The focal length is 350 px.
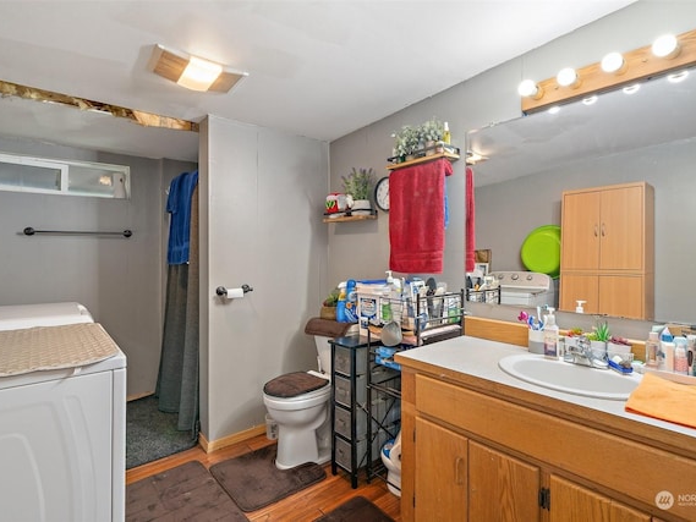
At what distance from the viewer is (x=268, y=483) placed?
2.02m

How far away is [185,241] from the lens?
276 centimetres

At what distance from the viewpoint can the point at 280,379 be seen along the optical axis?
2.28m

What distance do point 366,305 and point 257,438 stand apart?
1.37 metres

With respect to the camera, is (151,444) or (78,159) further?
(78,159)

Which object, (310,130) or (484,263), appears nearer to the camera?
(484,263)

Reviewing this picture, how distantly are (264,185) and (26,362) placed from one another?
1.86 metres

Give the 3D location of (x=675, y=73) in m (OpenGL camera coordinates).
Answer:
(1.18, 0.68, -1.25)

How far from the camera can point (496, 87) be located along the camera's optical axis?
1.79m

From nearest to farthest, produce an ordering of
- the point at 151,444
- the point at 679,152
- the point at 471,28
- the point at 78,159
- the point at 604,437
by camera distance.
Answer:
1. the point at 604,437
2. the point at 679,152
3. the point at 471,28
4. the point at 151,444
5. the point at 78,159

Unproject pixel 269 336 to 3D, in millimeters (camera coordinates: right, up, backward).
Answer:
(-590, -575, -2700)

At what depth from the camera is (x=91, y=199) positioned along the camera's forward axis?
3.08 metres

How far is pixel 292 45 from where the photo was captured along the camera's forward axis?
1632 millimetres

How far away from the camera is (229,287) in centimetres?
249

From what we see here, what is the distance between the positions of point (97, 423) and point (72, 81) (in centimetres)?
189

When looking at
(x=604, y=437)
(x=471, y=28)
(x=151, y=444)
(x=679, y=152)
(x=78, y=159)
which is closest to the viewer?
(x=604, y=437)

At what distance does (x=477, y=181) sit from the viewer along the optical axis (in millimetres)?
1856

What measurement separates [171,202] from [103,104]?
2.93ft

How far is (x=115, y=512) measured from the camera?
1.09 metres

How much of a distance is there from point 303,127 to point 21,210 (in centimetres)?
229

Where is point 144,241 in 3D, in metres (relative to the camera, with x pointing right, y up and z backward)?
(-1.87, 0.18, -3.32)

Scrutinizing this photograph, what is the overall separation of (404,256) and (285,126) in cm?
138

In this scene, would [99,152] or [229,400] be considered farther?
[99,152]
